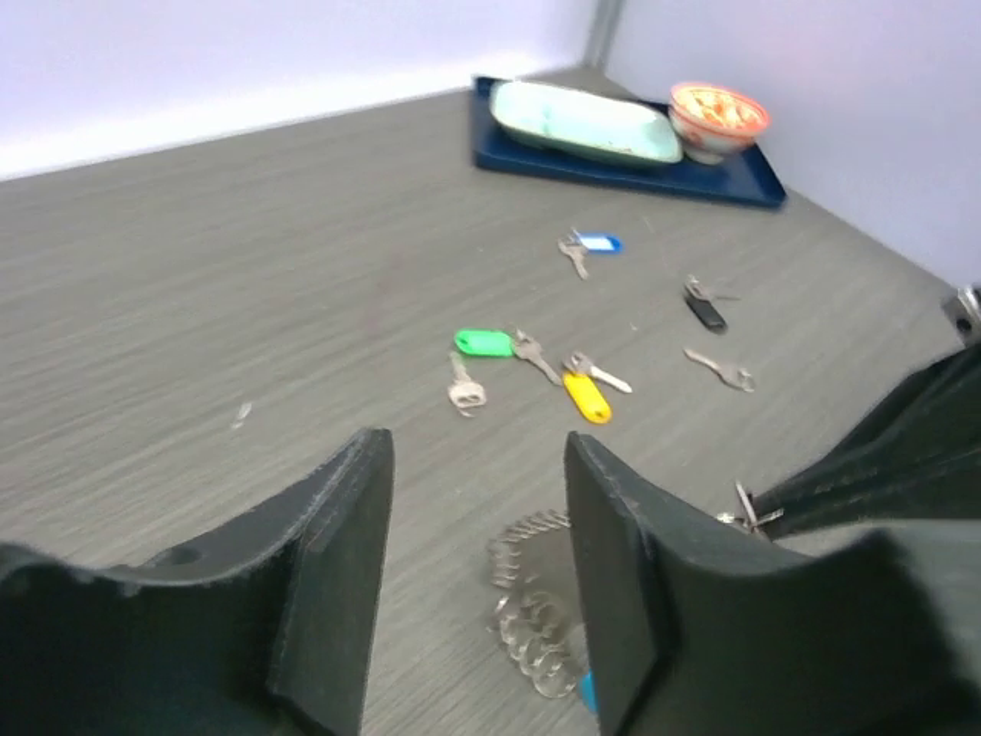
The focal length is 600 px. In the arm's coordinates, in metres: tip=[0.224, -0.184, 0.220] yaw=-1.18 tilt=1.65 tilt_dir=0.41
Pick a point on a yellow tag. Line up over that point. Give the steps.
Yellow tag: at (580, 387)
Spot straight below the gripper: (420, 694)
Gap right in the image ~ 0.099 m
Gap up in the image ~ 0.207 m
Image right, in the arm's axes = (cos(yaw), sin(yaw)) = (cos(-1.18), sin(-1.18)) = (0.381, -0.925)
Image up, in the arm's axes = (-sin(yaw), cos(yaw)) = (0.925, 0.381)
Move = gap right * image right + gap up * image up = 0.099 * (0.381, -0.925) + 0.207 * (0.925, 0.381) = (0.229, -0.013) m
Goal = tip + move = (0.224, -0.184) + (0.229, -0.013) = (0.453, -0.197) m
Length of the move = sqrt(0.229**2 + (-0.013)**2) = 0.229 m
Lined up already (within 0.02 m)? 0.229 >= 0.02, so no
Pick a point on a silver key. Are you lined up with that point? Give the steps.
Silver key: at (733, 376)
Spot straight below the gripper: (420, 694)
Gap right in the image ~ 0.229 m
Gap up in the image ~ 0.239 m
Image right, in the arm's axes = (cos(yaw), sin(yaw)) = (cos(-1.18), sin(-1.18)) = (0.381, -0.925)
Image up, in the arm's axes = (-sin(yaw), cos(yaw)) = (0.925, 0.381)
Move = gap right * image right + gap up * image up = 0.229 * (0.381, -0.925) + 0.239 * (0.925, 0.381) = (0.308, -0.121) m
Goal = tip + move = (0.224, -0.184) + (0.308, -0.121) = (0.532, -0.305) m
Length of the move = sqrt(0.308**2 + (-0.121)**2) = 0.331 m
Lined up (within 0.02 m)? 0.331 >= 0.02, so no
